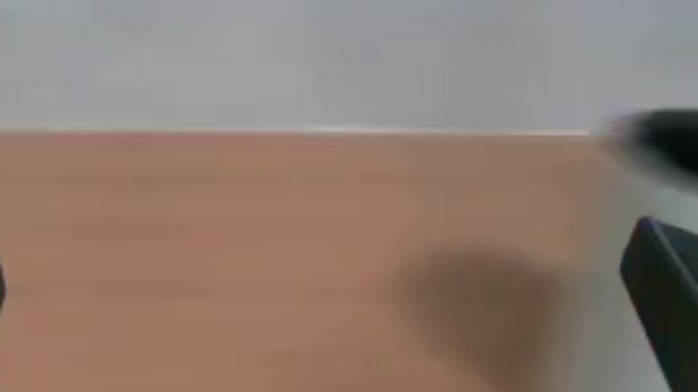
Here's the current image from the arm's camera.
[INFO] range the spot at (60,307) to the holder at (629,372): 40.9 centimetres
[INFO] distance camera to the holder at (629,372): 51.0 centimetres
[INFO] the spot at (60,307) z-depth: 63.3 centimetres
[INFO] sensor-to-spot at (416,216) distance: 85.5 centimetres
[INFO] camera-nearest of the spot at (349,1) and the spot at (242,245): the spot at (242,245)
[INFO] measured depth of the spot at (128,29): 91.7 centimetres
